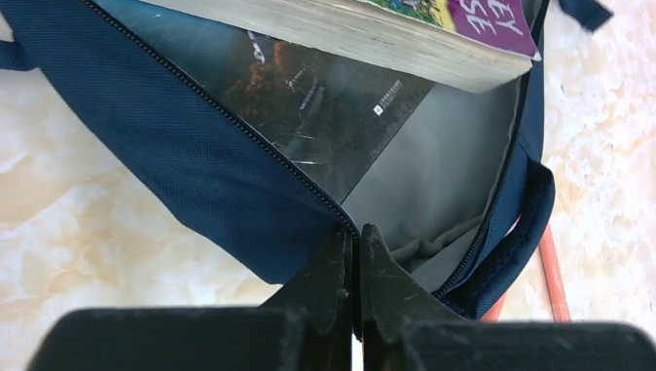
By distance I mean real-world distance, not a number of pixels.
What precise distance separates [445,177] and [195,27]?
0.440ft

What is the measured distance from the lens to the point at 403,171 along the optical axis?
0.673 ft

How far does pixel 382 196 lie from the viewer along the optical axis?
20.1cm

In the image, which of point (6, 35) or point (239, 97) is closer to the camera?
point (239, 97)

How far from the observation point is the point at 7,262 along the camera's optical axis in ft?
0.674

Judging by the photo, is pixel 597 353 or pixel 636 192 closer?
pixel 597 353

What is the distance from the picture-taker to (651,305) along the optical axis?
39.1 centimetres

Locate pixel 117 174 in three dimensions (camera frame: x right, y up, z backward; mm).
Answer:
(-109, 6, -226)

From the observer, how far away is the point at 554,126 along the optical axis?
358mm

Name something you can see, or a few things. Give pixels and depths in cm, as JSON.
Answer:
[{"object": "dark book", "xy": [317, 104], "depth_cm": 19.3}, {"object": "purple book", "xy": [483, 16], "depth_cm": 19.7}]

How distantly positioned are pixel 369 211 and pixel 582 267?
268mm

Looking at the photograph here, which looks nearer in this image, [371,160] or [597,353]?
[597,353]

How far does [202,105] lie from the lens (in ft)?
0.502

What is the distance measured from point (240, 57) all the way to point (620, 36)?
41.8cm

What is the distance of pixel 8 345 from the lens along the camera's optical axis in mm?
204

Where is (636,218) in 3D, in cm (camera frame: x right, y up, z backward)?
(30.6, -3.3, -39.3)

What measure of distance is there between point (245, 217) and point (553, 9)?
14.13 inches

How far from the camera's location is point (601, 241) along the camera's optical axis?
0.371m
